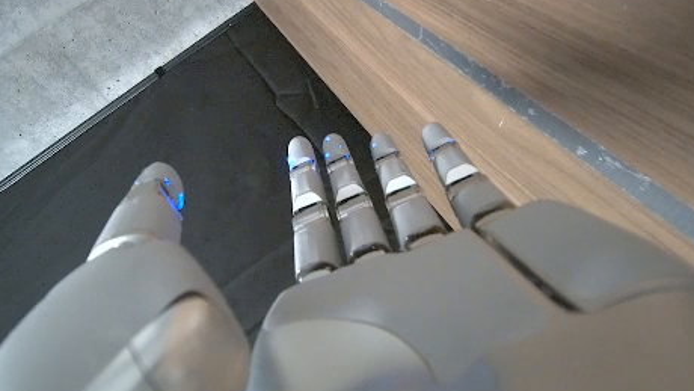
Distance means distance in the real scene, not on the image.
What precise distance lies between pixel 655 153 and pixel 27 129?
1280 mm

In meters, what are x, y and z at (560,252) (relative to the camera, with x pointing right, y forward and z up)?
(0.040, 0.068, -0.010)

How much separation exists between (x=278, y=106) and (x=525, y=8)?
60.7cm

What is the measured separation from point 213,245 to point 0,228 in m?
0.630

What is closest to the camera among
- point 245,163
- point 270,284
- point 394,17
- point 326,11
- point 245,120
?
point 394,17

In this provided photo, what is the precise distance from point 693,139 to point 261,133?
0.648 meters

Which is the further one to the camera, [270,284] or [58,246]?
[58,246]

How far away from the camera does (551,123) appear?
230mm

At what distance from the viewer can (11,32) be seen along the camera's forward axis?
72.8 centimetres

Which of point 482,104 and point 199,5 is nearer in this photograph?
point 482,104

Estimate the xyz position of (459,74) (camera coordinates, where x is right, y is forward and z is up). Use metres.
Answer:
(0.092, 0.284, 0.093)

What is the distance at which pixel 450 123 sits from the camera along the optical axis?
13.30 inches

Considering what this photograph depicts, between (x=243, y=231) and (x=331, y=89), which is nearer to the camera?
(x=243, y=231)

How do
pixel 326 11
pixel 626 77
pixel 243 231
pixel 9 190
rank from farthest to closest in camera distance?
pixel 9 190 → pixel 243 231 → pixel 326 11 → pixel 626 77

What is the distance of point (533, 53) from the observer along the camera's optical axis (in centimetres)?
21.0

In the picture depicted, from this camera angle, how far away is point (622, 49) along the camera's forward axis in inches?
6.59

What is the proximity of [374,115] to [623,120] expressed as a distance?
0.355 meters

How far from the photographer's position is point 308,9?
1.724 feet

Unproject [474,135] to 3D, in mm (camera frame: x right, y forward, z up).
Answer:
(114, 313, 51)

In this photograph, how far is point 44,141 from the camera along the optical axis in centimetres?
91.7

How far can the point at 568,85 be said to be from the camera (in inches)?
8.00

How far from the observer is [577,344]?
5.6 centimetres

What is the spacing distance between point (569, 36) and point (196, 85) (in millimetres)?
864
